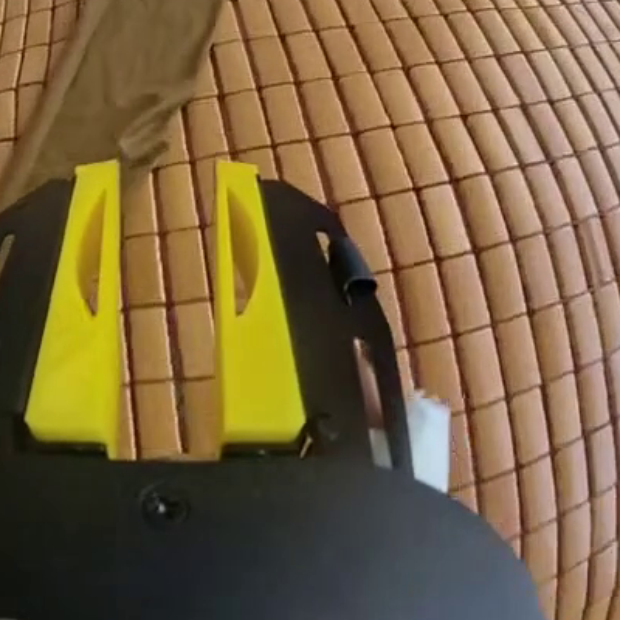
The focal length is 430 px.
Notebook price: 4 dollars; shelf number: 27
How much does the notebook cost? The notebook costs 4 dollars.
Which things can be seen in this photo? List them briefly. A tan tiled mat, brown cloth-like material, a small white item, and a black and yellow gripper.
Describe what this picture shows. A black gripper with two yellow fingers is over a tan mat made of small rectangular tiles, with a strip of brown cloth-like material at the upper left and a small white item partly hidden on the right.
Which one is less deep in the scene, pixel (82, 512) or pixel (86, 118)? Use a full sentence. Out of pixel (82, 512) and pixel (86, 118), closest to the camera is pixel (82, 512).
Is pixel (489, 253) at less than 0.5m from the camera? yes
Which of the bamboo mat at (506, 151) or pixel (406, 507) is the shorter distance from the camera? Use a full sentence. Between the bamboo mat at (506, 151) and pixel (406, 507), the one closer to the camera is pixel (406, 507).
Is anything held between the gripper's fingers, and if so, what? No, nothing is held between the gripper's fingers.
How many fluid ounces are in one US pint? There are 16 US fluid ounces in one US pint.
